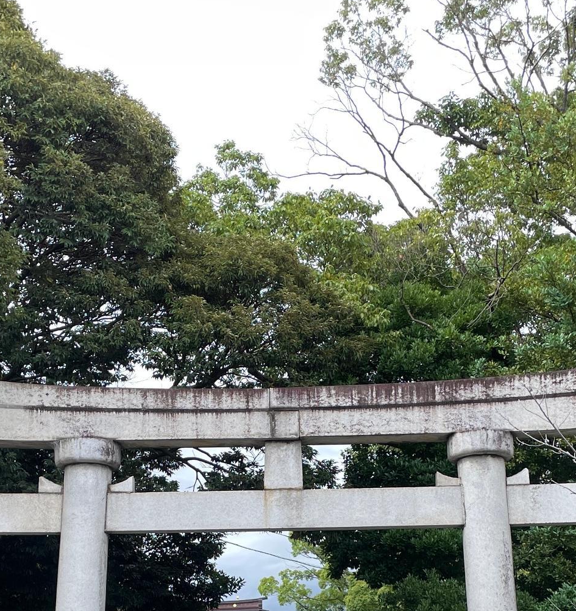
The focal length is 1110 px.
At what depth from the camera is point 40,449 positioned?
1207 cm

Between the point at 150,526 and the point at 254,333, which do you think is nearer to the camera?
the point at 150,526

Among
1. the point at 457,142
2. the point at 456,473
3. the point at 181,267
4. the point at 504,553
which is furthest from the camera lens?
the point at 457,142

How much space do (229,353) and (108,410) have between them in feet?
13.3

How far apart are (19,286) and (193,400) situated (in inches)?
178

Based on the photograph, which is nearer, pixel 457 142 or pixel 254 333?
pixel 254 333

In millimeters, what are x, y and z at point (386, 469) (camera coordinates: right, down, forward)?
(1399, 2336, 15647)

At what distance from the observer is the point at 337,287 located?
54.6 feet

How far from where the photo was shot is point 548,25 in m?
23.0

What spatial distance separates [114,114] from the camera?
613 inches

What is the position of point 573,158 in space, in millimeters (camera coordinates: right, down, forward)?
(3963, -2022, 15703)

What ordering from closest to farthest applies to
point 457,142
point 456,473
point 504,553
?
point 504,553
point 456,473
point 457,142

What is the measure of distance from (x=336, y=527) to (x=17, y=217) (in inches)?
256

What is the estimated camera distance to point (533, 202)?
53.2 ft

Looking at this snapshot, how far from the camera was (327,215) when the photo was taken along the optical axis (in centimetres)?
2120

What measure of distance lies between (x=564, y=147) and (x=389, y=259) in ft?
12.5

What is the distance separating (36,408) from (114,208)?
4.24 metres

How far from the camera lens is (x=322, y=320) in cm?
1558

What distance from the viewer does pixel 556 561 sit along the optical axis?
13338 mm

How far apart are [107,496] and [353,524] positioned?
97.7 inches

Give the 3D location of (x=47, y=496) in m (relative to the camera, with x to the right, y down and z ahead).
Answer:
(-2.41, 1.91, 10.94)

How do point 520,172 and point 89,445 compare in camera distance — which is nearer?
point 89,445

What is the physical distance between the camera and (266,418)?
11.4 m
